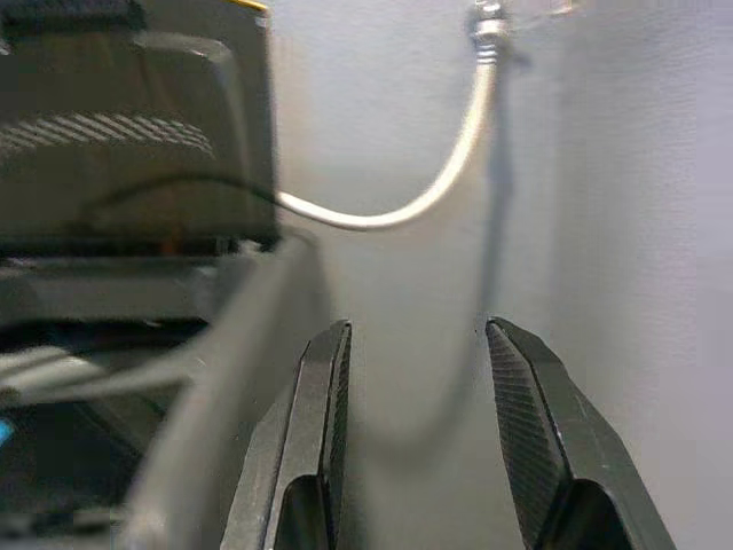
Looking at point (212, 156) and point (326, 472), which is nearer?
point (326, 472)

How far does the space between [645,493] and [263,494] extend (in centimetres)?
5.4

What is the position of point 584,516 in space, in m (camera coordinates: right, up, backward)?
(0.032, -0.036, -0.068)

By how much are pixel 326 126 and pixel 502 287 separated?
28.9 centimetres

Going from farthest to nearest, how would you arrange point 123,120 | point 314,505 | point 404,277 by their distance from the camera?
point 404,277, point 123,120, point 314,505

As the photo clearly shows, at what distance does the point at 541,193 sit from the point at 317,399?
46.2cm

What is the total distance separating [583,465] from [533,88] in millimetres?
466

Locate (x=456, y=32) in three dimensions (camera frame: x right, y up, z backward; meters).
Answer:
(0.096, 0.254, -0.495)

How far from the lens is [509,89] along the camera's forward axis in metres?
0.48

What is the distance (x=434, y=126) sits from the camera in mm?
538

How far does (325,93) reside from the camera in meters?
0.56

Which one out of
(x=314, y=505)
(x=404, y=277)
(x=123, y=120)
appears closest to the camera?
(x=314, y=505)

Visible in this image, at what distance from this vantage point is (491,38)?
18.62 inches

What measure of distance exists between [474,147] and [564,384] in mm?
473

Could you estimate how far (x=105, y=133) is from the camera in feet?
1.47

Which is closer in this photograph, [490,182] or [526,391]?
[526,391]

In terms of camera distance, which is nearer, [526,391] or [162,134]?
[526,391]

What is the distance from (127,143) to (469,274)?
0.40 meters

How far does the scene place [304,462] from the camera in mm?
69

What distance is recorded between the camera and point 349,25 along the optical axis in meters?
0.53

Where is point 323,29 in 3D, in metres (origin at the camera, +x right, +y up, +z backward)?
(-0.049, 0.278, -0.533)

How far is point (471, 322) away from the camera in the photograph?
0.61 m

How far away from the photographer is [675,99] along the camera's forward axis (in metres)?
0.40
